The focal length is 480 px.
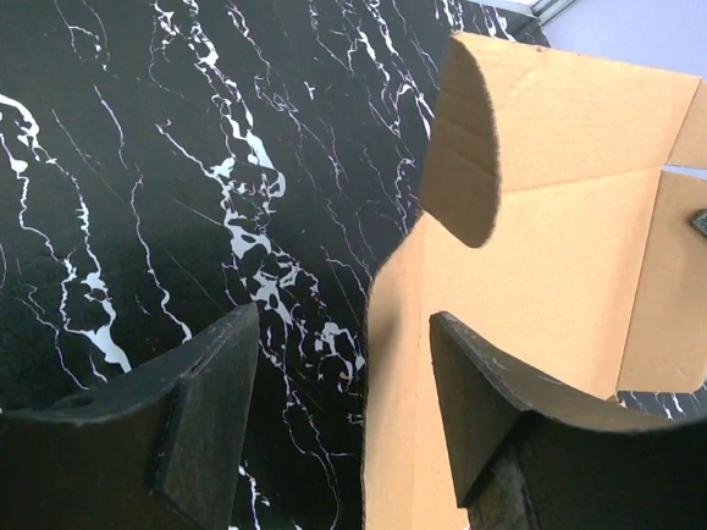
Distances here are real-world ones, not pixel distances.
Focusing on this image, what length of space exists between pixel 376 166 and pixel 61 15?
0.235 m

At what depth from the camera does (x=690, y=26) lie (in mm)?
643

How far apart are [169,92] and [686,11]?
27.90 inches

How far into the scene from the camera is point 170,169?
0.938ft

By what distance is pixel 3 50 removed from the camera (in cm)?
24.9

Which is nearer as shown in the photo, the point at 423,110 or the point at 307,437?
the point at 307,437

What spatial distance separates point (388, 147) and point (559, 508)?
375 millimetres

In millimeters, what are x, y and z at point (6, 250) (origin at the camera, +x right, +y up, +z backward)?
(-165, 7, -223)

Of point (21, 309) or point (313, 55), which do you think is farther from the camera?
point (313, 55)

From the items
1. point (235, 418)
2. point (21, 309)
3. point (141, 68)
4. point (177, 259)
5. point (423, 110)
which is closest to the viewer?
point (235, 418)

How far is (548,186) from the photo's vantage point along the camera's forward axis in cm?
23.0

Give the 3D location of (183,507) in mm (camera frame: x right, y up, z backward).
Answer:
(-31, -44, -86)

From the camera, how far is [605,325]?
33.2cm

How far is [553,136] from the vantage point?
0.671 ft

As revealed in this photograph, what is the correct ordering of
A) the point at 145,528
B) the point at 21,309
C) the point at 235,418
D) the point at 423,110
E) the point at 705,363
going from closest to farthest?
the point at 145,528, the point at 235,418, the point at 21,309, the point at 705,363, the point at 423,110

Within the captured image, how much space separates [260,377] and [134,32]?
0.761ft

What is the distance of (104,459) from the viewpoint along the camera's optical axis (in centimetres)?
6.0

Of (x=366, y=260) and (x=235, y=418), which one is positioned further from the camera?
(x=366, y=260)

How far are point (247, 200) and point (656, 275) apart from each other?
0.295 m

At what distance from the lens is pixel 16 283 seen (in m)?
0.221

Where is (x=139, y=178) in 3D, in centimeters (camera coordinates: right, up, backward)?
(-12.3, 5.0, -27.3)

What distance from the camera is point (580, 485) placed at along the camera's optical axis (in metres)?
0.058

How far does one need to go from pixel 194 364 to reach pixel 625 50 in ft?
2.702
